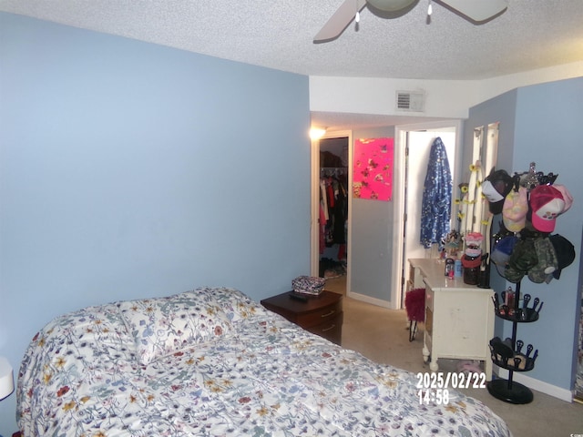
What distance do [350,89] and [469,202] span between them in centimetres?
147

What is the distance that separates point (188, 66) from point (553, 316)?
123 inches

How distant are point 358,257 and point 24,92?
3.87 meters

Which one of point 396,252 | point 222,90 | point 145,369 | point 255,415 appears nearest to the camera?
point 255,415

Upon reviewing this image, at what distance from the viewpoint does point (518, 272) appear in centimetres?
276

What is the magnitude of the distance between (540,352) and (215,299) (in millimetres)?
2424

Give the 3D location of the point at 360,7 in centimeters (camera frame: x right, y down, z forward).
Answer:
(28, -85, 165)

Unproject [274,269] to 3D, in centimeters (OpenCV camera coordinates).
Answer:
(-14, 43, 345)

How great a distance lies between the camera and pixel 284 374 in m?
2.06

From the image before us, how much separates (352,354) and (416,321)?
1799 millimetres

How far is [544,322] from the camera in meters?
3.01

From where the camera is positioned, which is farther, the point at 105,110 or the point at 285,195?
the point at 285,195

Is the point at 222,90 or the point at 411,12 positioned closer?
the point at 411,12

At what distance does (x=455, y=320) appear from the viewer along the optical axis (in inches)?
126

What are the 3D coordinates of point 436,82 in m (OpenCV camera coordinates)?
(1.37, -1.28, 3.85)

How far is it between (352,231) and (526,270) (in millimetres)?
2526

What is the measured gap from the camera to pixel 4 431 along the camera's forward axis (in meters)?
2.22

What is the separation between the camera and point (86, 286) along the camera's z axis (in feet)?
7.97

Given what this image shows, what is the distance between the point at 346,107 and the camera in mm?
3670

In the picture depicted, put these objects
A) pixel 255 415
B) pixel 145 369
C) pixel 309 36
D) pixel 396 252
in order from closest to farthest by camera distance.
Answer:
pixel 255 415, pixel 145 369, pixel 309 36, pixel 396 252

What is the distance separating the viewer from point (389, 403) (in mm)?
1797

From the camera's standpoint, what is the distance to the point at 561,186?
2670mm
